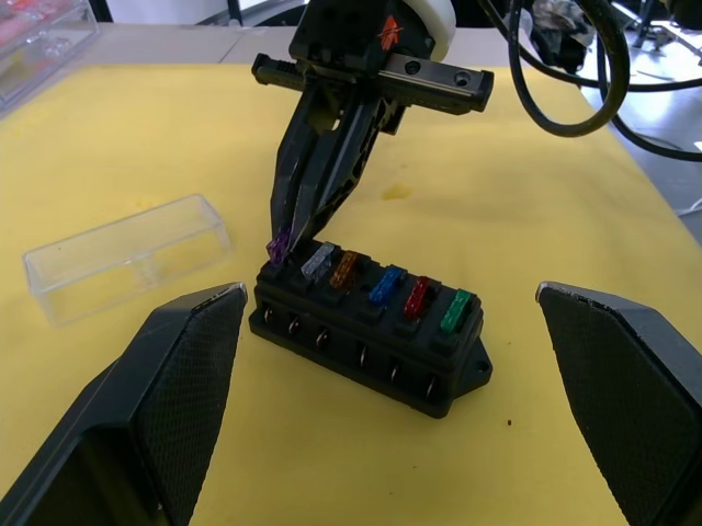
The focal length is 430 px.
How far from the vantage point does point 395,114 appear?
0.204 m

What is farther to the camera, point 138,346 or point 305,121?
point 305,121

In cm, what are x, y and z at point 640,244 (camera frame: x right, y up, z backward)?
(16.0, 0.9, -23.5)

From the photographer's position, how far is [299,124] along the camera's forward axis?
7.14 inches

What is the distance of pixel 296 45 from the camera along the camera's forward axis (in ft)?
0.564

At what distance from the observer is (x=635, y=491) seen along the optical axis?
0.069m

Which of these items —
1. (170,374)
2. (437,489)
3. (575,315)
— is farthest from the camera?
(437,489)

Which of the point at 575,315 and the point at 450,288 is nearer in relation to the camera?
the point at 575,315

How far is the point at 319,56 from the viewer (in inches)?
6.70

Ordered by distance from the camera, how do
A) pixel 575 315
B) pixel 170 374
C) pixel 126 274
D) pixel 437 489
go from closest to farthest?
pixel 170 374, pixel 575 315, pixel 437 489, pixel 126 274

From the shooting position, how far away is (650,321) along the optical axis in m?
0.073

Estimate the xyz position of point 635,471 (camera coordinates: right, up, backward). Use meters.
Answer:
(0.046, -0.034, -0.068)

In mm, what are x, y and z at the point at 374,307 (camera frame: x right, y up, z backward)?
(9, -17, -162)

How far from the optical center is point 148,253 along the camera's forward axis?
0.724ft

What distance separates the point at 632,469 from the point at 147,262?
218mm

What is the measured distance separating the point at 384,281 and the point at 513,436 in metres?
0.073

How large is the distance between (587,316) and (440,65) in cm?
11.9

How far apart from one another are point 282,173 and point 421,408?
0.108 metres

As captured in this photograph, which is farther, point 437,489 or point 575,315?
point 437,489

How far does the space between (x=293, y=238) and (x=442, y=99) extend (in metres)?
0.081

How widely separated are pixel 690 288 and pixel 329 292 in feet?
0.590

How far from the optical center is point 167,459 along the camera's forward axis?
0.064 metres

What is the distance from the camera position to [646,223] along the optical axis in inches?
9.85
